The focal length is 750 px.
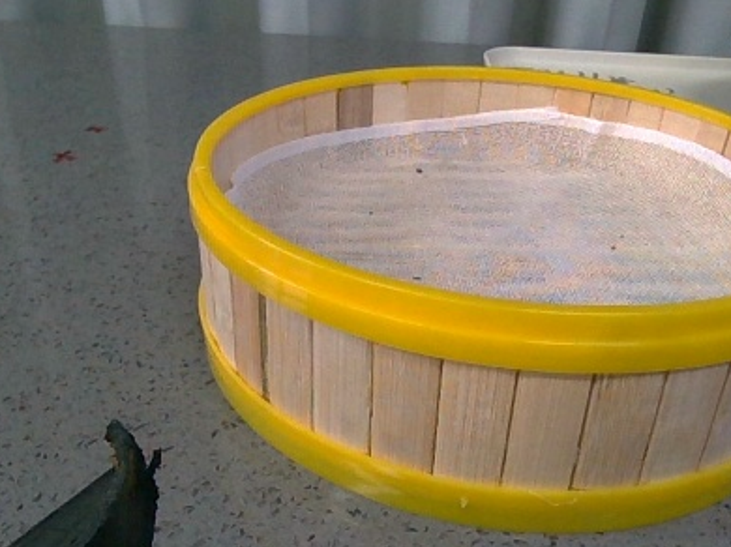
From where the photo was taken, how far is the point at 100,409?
233 mm

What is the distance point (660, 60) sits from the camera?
663mm

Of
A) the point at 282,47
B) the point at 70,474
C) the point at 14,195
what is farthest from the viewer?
the point at 282,47

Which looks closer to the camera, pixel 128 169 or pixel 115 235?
pixel 115 235

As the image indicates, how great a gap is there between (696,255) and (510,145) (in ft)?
0.366

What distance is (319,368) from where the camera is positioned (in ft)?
0.628

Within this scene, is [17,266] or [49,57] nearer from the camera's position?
[17,266]

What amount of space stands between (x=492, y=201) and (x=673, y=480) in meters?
0.155

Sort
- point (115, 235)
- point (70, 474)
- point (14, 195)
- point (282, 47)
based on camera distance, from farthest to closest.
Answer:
point (282, 47) > point (14, 195) > point (115, 235) > point (70, 474)

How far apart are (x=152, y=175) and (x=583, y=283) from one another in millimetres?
244

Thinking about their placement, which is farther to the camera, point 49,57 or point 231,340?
point 49,57

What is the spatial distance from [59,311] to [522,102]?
0.730 ft

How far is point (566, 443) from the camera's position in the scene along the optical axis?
17.8 centimetres

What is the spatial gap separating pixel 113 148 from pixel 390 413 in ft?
1.019

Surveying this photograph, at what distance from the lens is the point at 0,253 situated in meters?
0.320

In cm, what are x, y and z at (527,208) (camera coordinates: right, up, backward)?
(6.7, 2.7, -31.1)

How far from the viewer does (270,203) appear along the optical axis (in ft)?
0.958

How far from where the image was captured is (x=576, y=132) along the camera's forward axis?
347 millimetres

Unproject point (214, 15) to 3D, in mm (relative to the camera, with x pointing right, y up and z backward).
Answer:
(-146, 249, -750)

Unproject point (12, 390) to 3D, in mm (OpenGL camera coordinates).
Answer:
(-112, -37, -239)

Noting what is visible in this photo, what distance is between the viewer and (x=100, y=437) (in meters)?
0.221

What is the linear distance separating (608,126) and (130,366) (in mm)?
231

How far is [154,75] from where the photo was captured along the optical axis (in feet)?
1.930
